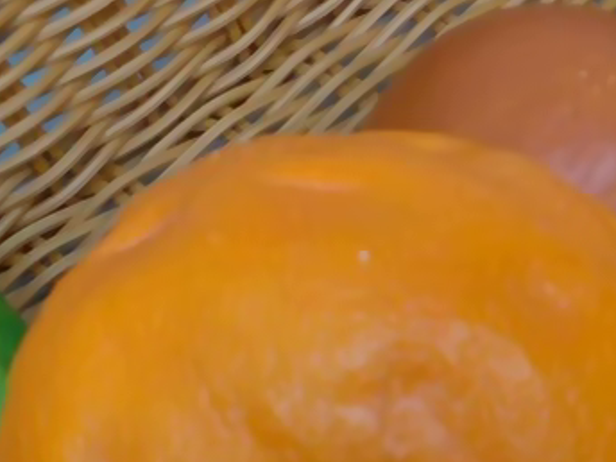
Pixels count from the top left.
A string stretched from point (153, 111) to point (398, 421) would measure 177 millimeters.
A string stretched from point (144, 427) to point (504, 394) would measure 26 millimeters.
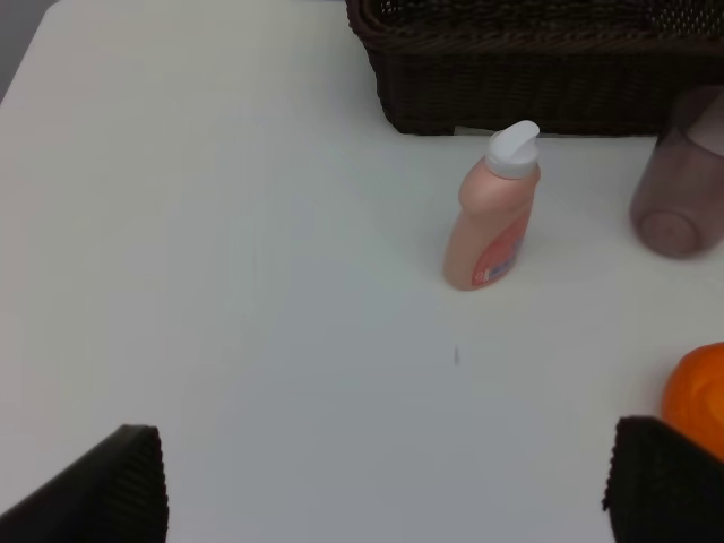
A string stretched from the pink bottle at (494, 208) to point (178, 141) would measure 279 millimeters.
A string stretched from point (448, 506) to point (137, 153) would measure 357 millimeters.
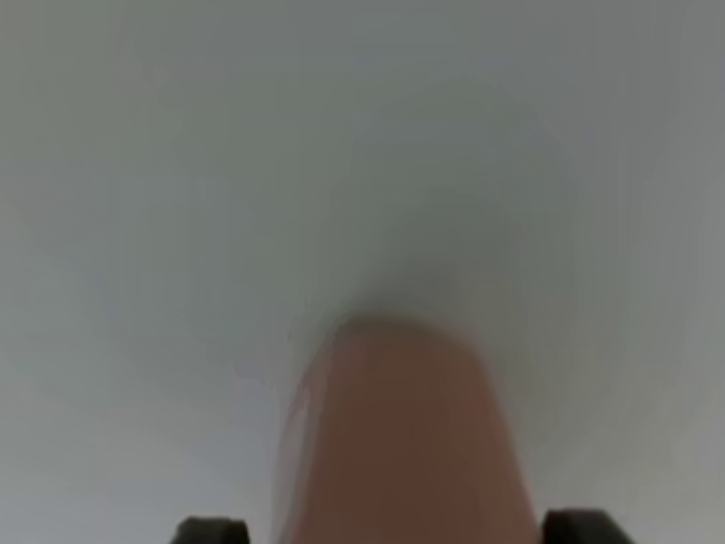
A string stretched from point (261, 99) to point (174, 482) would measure 57 millimeters.
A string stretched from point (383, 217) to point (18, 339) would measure 56 millimeters.
